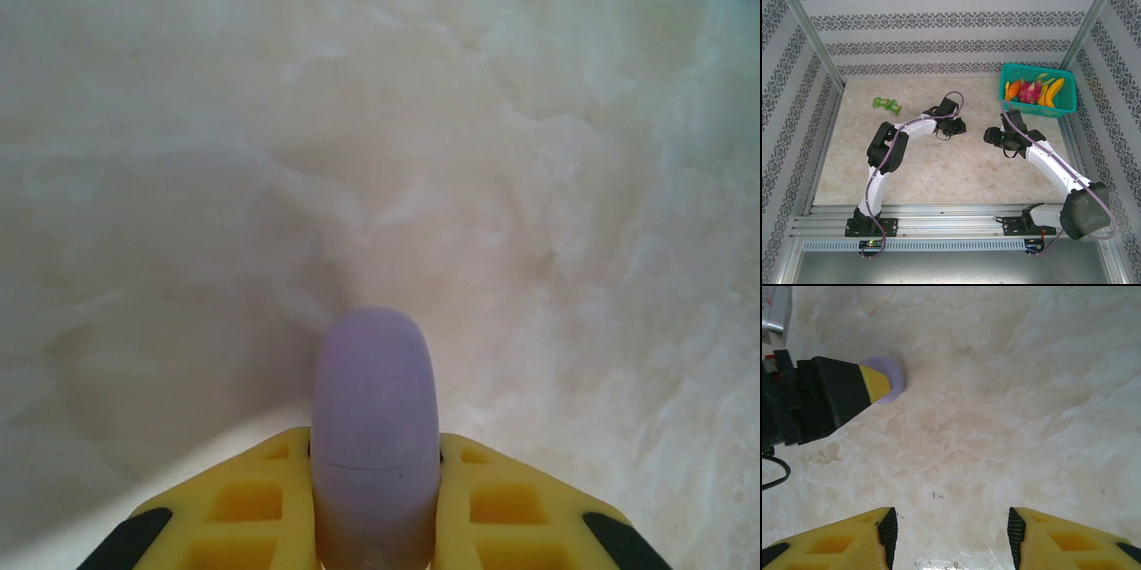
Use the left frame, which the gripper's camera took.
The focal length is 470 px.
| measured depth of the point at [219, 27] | 0.093 m |
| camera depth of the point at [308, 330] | 0.110 m |
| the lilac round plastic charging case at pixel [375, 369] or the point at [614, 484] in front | the lilac round plastic charging case at pixel [375, 369] |
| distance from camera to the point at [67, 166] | 0.081 m |
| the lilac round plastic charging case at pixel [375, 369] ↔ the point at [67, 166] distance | 0.064 m |
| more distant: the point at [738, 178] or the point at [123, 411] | the point at [738, 178] |
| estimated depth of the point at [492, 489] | 0.072 m |
